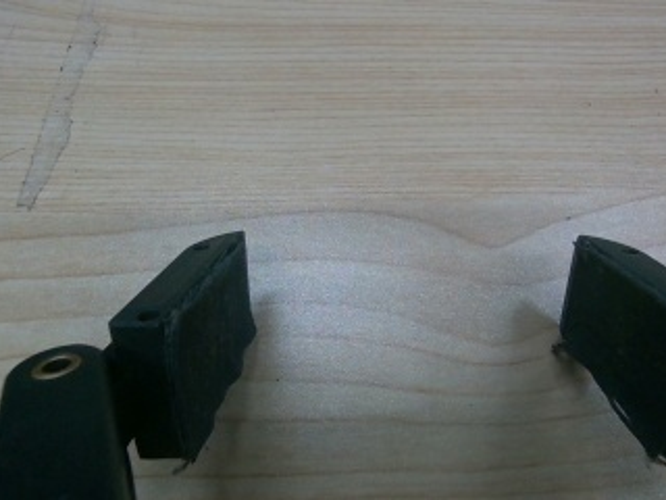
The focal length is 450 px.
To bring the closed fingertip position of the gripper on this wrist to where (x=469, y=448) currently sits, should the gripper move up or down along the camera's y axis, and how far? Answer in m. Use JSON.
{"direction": "down", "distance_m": 0.037}

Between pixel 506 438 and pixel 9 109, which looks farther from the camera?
pixel 9 109

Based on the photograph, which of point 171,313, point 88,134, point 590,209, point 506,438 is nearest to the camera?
point 171,313

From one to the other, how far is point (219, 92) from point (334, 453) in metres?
0.115

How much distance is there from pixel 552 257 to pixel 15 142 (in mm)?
163

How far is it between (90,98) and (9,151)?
29 mm

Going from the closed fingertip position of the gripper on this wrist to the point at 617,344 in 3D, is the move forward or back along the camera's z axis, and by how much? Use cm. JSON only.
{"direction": "back", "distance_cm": 3.8}

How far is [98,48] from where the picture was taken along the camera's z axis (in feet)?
0.534

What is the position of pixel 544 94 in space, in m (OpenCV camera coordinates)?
(0.070, -0.051, 0.143)

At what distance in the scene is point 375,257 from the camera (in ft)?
0.398

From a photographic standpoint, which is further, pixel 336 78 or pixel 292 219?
pixel 336 78

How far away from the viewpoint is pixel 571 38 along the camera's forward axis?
15.4 cm

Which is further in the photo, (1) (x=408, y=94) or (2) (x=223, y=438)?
(1) (x=408, y=94)

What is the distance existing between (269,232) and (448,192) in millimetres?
52

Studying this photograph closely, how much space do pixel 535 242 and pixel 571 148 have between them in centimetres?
3.6

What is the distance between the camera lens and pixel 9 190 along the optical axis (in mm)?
138

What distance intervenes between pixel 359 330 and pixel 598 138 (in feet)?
0.316

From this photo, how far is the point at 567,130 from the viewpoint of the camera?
0.137 meters

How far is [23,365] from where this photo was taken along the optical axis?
0.068 meters

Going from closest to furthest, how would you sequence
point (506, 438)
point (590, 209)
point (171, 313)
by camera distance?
point (171, 313)
point (506, 438)
point (590, 209)

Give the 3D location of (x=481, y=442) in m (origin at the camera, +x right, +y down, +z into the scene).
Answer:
(0.034, 0.044, 0.100)

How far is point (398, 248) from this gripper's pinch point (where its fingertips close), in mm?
12

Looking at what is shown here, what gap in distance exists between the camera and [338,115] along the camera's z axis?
0.473ft

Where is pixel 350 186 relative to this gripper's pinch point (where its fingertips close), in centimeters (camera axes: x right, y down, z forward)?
(-1.3, -2.6, 1.9)

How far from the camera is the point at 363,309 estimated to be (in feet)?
0.378

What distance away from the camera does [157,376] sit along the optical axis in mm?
69

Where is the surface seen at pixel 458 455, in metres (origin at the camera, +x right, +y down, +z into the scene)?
(0.028, 0.046, 0.099)
